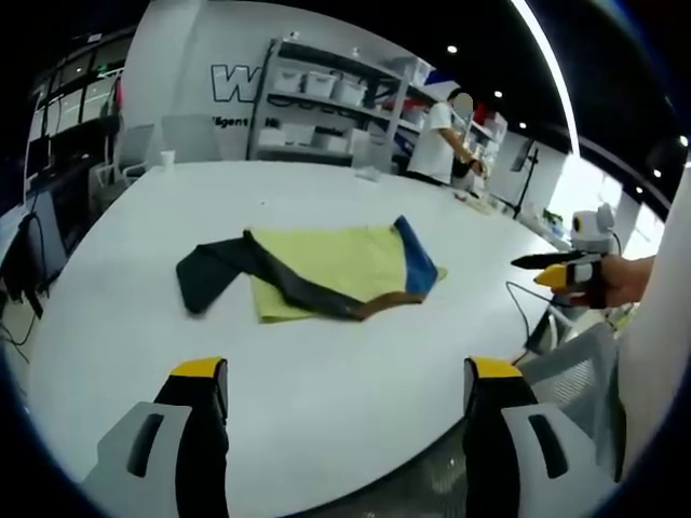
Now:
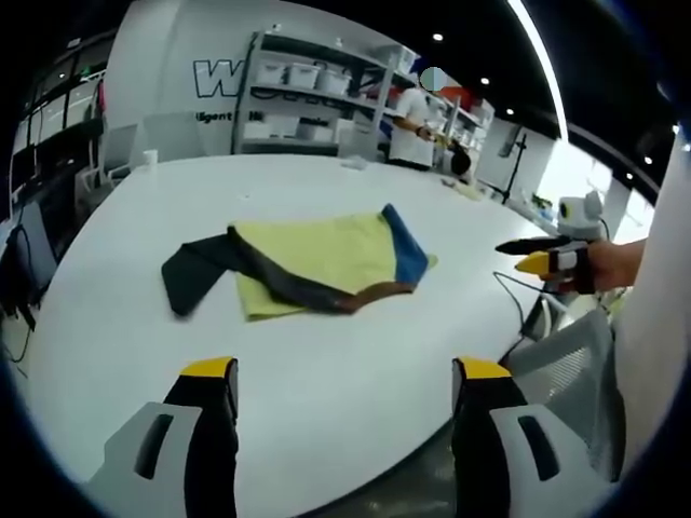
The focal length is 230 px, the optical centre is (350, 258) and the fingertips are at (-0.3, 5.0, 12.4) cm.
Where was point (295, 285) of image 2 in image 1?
[308, 291]
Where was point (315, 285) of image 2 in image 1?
[328, 291]
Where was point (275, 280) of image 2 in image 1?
[289, 284]
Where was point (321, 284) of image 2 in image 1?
[333, 291]
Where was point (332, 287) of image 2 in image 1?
[343, 294]
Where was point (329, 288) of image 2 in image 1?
[341, 295]
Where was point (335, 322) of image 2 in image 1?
[345, 328]
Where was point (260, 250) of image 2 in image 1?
[275, 255]
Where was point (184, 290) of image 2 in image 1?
[198, 290]
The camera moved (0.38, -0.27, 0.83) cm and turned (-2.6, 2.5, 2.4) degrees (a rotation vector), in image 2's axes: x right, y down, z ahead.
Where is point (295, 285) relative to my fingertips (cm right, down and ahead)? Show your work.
Match in image 1: (308, 291)
Lens distortion: small
Without the rotation = (308, 291) rotated by (2.6, -2.5, -2.4) degrees = (299, 283)
Parallax in x = 299 − 295 = 4 px, too small to triangulate
Depth by eye ≈ 29.9 cm
Right of the camera ≈ -7.3 cm
Down from the camera ≈ 3.6 cm
Offset = (right, down, depth) − fingertips = (-7.3, 3.6, 29.9) − (-0.3, 5.0, 12.4) = (-7.0, -1.4, 17.5) cm
Would the fingertips close on that exact spot? no
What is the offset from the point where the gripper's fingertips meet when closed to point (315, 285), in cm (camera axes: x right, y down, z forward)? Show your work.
Match in image 1: (328, 291)
Lens distortion: small
Without the rotation = (328, 291) rotated by (2.6, -2.5, -2.4) degrees = (319, 282)
Parallax in x = 319 − 315 = 4 px, too small to triangulate
Depth by eye ≈ 30.9 cm
Right of the camera = (x − centre x) × depth ÷ focal length = (315 − 350) × 30.9 ÷ 230 = -4.7 cm
Down from the camera = (y − centre y) × depth ÷ focal length = (285 − 258) × 30.9 ÷ 230 = 3.6 cm
Offset = (right, down, depth) − fingertips = (-4.7, 3.6, 30.9) − (-0.3, 5.0, 12.4) = (-4.4, -1.4, 18.5) cm
Would the fingertips close on that exact spot? no
